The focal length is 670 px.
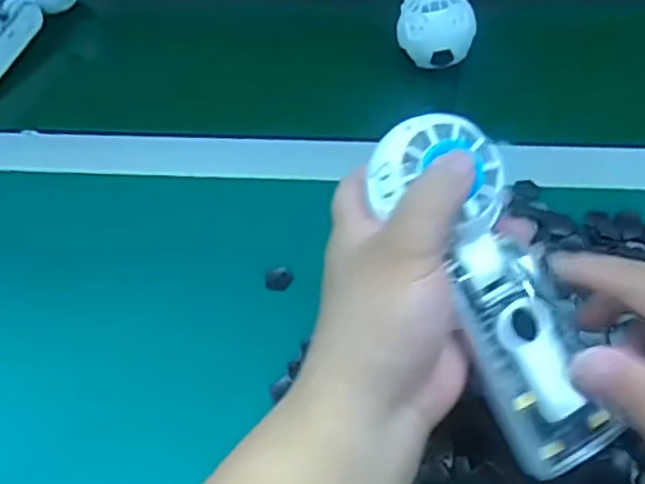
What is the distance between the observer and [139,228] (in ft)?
2.029

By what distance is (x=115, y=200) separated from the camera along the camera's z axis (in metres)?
0.612

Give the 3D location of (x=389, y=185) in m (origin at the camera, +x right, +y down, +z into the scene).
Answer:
(0.031, -0.025, 0.303)

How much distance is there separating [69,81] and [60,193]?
0.458ft

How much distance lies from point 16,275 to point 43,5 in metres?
0.263

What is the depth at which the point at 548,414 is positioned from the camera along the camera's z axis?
0.963ft

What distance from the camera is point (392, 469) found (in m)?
0.278

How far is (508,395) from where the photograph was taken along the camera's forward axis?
0.303 m

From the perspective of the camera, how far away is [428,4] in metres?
0.538

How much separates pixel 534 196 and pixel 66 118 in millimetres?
420

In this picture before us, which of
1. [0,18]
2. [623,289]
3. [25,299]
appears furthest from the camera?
[0,18]

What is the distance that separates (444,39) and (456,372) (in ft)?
1.062

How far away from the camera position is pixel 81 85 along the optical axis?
67.0 cm

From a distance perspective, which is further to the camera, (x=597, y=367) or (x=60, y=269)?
(x=60, y=269)

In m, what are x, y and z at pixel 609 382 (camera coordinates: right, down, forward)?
(0.111, 0.055, 0.250)

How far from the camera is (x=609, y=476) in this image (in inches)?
13.81

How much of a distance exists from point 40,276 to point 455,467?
36.8 centimetres

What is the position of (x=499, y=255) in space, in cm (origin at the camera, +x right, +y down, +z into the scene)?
(8.4, 0.6, 31.2)

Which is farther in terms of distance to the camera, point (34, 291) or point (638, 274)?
point (34, 291)

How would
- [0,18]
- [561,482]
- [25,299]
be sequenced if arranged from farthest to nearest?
[0,18], [25,299], [561,482]

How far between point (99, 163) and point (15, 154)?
0.211 ft

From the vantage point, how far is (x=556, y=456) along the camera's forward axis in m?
0.299

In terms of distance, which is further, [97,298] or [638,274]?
[97,298]
